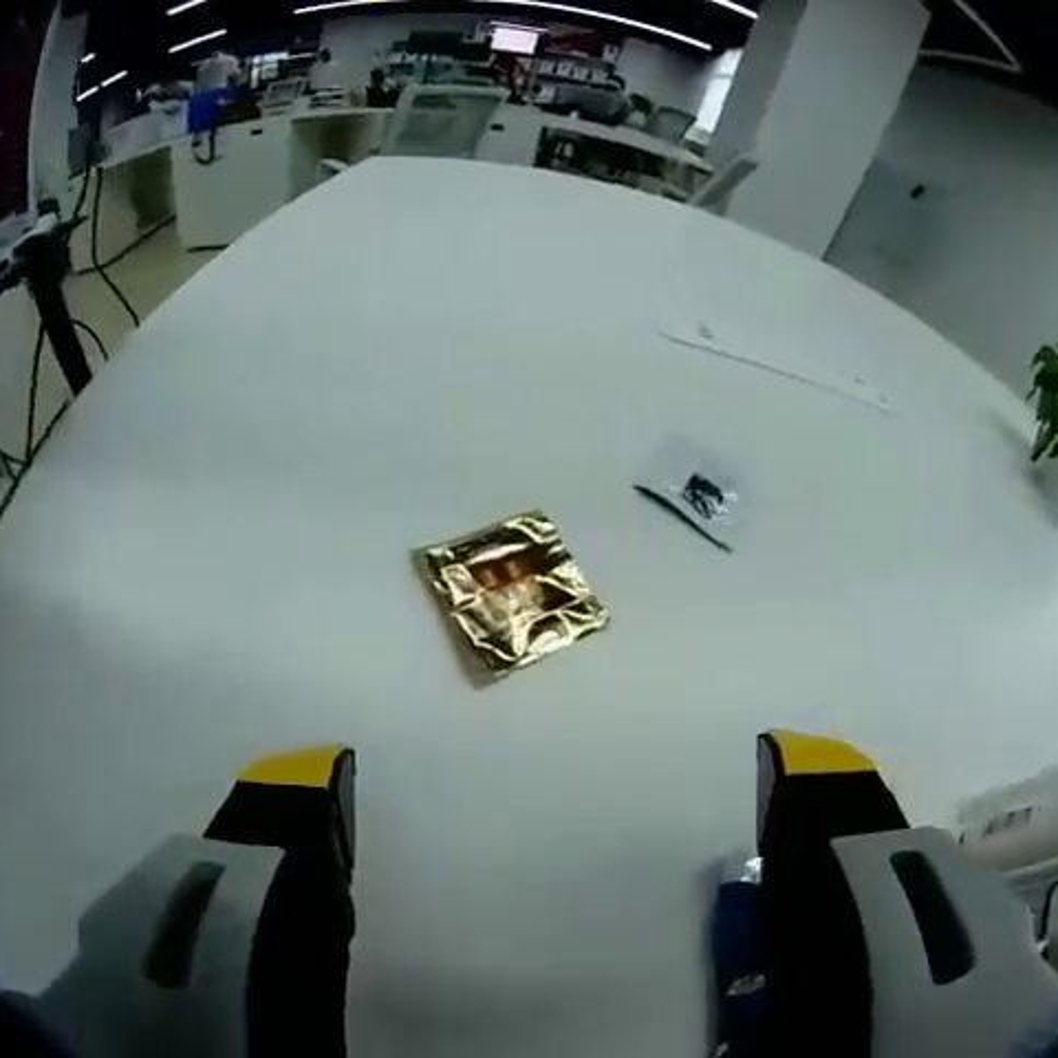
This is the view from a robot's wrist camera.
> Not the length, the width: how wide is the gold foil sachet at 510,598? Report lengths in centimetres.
6.0cm
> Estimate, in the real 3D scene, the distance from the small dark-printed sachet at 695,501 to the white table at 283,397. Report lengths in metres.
0.240m
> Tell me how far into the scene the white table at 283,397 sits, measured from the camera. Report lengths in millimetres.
229mm
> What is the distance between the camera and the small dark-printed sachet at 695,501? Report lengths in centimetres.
24.1cm
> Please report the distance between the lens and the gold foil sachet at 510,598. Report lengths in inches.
7.4in
